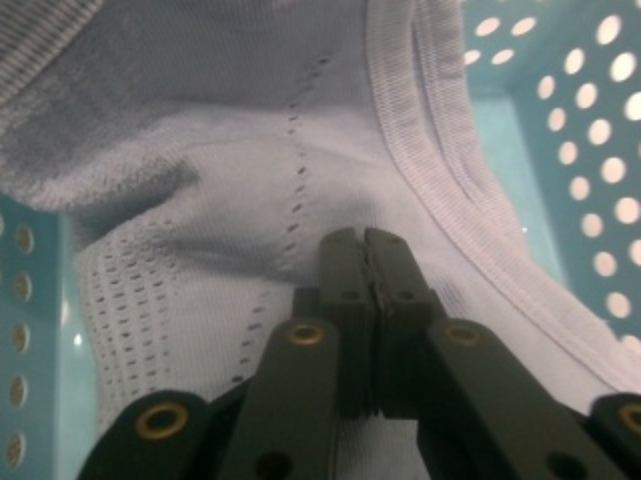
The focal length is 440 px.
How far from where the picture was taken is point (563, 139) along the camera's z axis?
0.553 feet

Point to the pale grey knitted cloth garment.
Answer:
[223,191]

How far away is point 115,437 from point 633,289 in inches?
6.32

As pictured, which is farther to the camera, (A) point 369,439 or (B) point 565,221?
(B) point 565,221

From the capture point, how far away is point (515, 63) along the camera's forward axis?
0.593ft

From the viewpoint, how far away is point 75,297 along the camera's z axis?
14.8 cm

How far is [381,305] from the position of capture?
0.08 metres

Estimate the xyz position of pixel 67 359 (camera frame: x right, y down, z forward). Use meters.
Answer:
(-0.083, 0.039, 0.141)

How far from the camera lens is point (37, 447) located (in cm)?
12.4

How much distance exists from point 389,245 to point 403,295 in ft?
0.07

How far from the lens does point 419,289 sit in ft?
0.27

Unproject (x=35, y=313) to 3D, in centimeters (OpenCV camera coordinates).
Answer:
(-8.7, 2.2, 13.1)

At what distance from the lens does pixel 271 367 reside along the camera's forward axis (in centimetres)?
6.4

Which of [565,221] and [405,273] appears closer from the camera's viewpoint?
[405,273]

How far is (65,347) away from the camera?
5.60 inches

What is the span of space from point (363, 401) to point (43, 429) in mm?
105

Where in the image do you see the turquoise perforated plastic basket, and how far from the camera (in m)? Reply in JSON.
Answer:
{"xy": [635, 201], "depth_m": 0.142}

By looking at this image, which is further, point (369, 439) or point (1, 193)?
point (1, 193)

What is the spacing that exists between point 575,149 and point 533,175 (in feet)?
0.08
